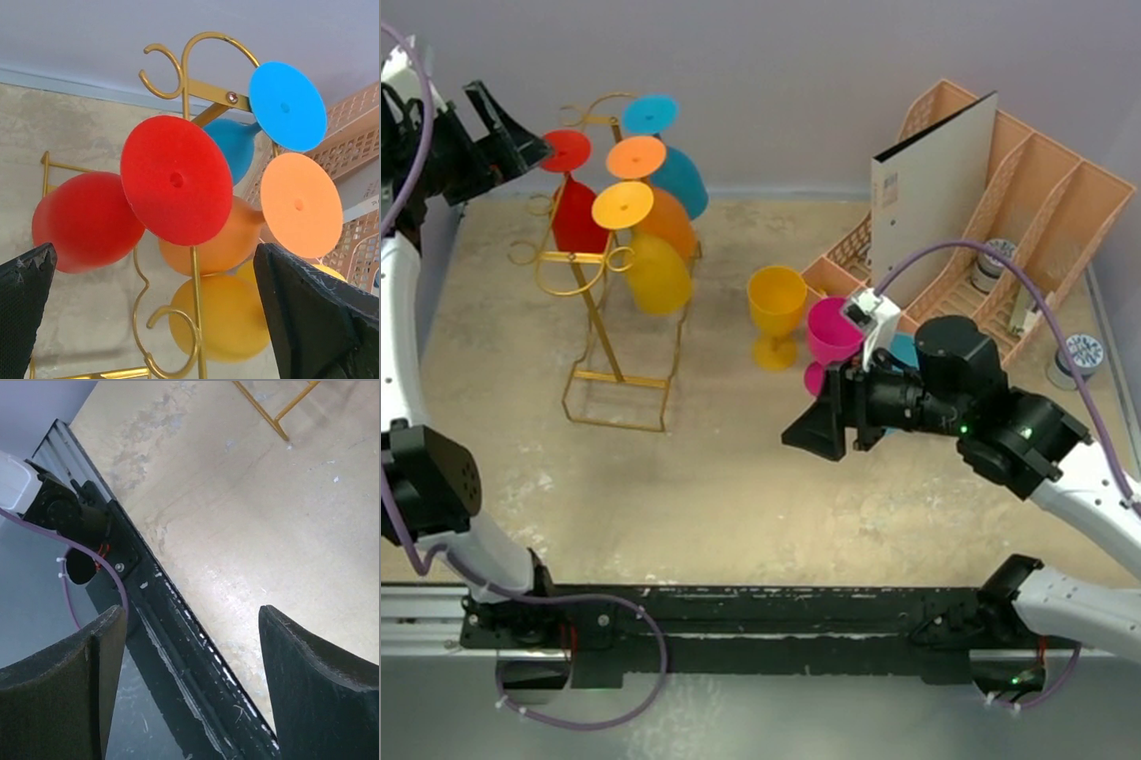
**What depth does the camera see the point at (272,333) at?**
136 millimeters, roughly.

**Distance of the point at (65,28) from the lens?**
It's about 445 millimeters away.

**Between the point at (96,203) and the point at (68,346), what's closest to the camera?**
The closer one is the point at (96,203).

